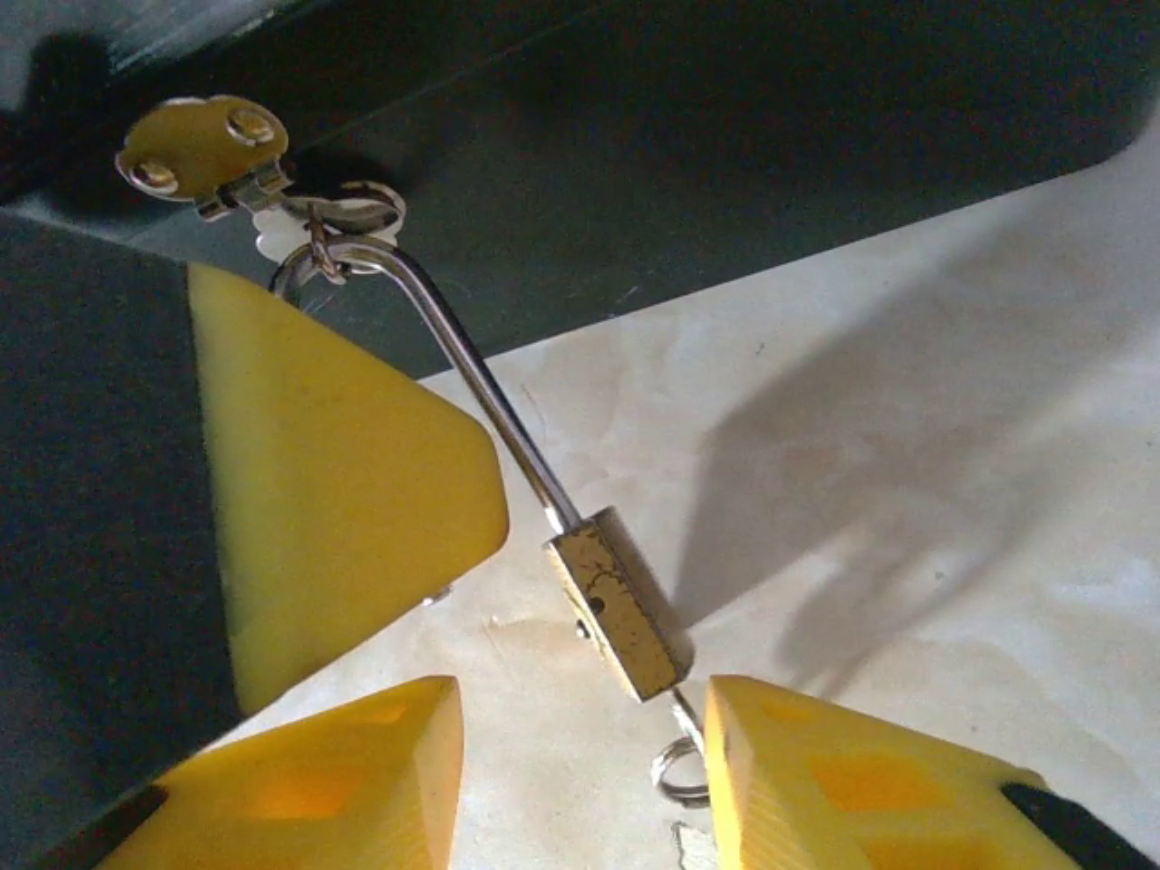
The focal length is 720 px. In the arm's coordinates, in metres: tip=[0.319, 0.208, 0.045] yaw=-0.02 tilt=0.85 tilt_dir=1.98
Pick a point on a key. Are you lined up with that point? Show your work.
Key: pixel (687, 725)
Going straight down, the gripper lands at: (585, 712)
Offset right in the image ≈ 0.003 m
Offset up in the image ≈ -0.004 m
Image right, in the arm's axes = (cos(yaw), sin(yaw)) = (cos(-0.02), sin(-0.02)) = (1.000, -0.020)
Image up, in the arm's axes = (-sin(yaw), cos(yaw)) = (0.020, 1.000)
Move = offset right × image right + offset up × image up = 0.003 × (1.000, -0.020) + (-0.004) × (0.020, 1.000) = (0.003, -0.004) m
Goal = tip + move = (0.319, 0.208) + (0.003, -0.004) = (0.322, 0.204) m
Length of the move = √(0.003² + (-0.004)²) = 0.005 m
Lined up (within 0.02 m)? 0.005 < 0.02, so yes
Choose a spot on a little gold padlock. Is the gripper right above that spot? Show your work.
Little gold padlock: pixel (618, 604)
Going straight down, the gripper lands at: (585, 712)
Offset right in the image ≈ 0.004 m
Offset up in the image ≈ 0.014 m
Image right, in the arm's axes = (cos(yaw), sin(yaw)) = (cos(-0.02), sin(-0.02)) = (1.000, -0.020)
Image up, in the arm's axes = (-sin(yaw), cos(yaw)) = (0.020, 1.000)
Move = offset right × image right + offset up × image up = 0.004 × (1.000, -0.020) + 0.014 × (0.020, 1.000) = (0.004, 0.014) m
Goal = tip + move = (0.319, 0.208) + (0.004, 0.014) = (0.323, 0.222) m
Length of the move = √(0.004² + 0.014²) = 0.015 m
Lined up (within 0.02 m)? 0.015 < 0.02, so yes
